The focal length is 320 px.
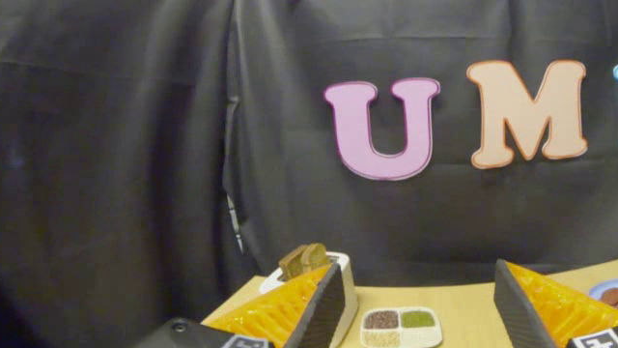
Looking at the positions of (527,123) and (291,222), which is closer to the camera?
(527,123)

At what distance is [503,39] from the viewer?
64.2cm

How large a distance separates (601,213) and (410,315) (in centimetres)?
66.8

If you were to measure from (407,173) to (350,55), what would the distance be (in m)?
0.389

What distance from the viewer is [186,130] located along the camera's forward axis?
0.786m

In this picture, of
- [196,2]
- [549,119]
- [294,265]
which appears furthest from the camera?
[196,2]

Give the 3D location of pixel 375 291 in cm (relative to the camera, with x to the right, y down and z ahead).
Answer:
(13.3, 31.9, 69.5)

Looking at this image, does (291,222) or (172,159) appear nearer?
(172,159)

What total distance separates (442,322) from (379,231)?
35.7 cm

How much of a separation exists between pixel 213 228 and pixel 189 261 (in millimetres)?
131

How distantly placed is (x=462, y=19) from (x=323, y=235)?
2.574ft

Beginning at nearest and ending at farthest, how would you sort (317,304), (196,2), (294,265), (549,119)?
(317,304) < (294,265) < (549,119) < (196,2)

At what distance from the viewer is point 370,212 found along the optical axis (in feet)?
2.749

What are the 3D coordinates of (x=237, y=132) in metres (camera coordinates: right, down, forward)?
(-0.211, -0.125, 0.887)

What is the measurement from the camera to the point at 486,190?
0.729m

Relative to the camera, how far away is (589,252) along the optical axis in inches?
25.80

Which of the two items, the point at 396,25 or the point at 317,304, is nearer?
the point at 317,304

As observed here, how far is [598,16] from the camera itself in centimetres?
52.4

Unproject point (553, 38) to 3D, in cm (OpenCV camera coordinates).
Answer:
(63.6, -43.1, 59.3)

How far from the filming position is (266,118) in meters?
0.871

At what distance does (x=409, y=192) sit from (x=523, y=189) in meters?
0.312

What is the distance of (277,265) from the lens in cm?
94.9

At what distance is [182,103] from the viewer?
0.766 meters
